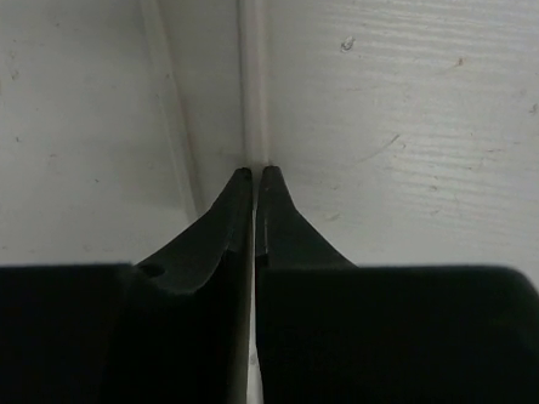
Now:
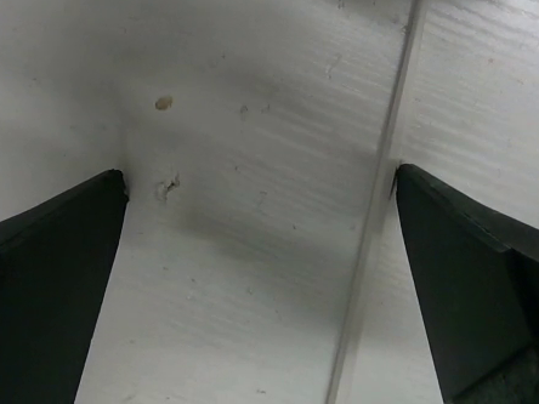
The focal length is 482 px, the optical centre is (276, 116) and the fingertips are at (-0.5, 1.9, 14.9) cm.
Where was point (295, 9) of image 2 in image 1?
out of view
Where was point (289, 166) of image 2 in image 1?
[63, 122]
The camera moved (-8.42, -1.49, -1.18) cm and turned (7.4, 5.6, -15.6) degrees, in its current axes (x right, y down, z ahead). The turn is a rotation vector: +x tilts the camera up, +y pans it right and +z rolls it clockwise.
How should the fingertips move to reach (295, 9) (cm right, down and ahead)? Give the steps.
In image 1: out of view, so can't triangulate
Depth ≈ 14.0 cm
Right of the camera = (x - centre x) * depth / focal length = (295 - 276) * 14.0 / 482 = 0.6 cm
Down from the camera = (y - centre y) * depth / focal length = (9 - 116) * 14.0 / 482 = -3.1 cm
Offset = (right, down, depth) - fingertips = (0.6, -3.1, 14.0) - (-0.5, 1.9, 14.9) = (1.1, -5.0, -0.9) cm
Between the fingers? no
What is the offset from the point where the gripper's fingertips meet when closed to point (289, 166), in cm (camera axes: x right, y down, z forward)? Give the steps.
In image 1: (63, 122)
Lens distortion: small
With the camera's turn undone = (63, 122) rotated by (-7.4, -5.6, 15.6) degrees = (2, 118)
Shift in x = 2 - 289 = -287 px
Pixels from centre = 2 - 276 = -274 px
Depth = (focal length * move right - pixels from centre * move ahead) / shift = (482 * (-8.42) - (-274) * (-1.18)) / (-287) = (-4058.44 - 323.32) / (-287) = -4381.76 / (-287) = 15.3 cm
Right of the camera = (x - centre x) * depth / focal length = (289 - 276) * 15.3 / 482 = 0.4 cm
Down from the camera = (y - centre y) * depth / focal length = (166 - 116) * 15.3 / 482 = 1.6 cm
Offset = (right, down, depth) - fingertips = (0.4, 1.6, 15.3) - (-0.5, 1.9, 14.9) = (0.9, -0.3, 0.4) cm
Between the fingers? yes
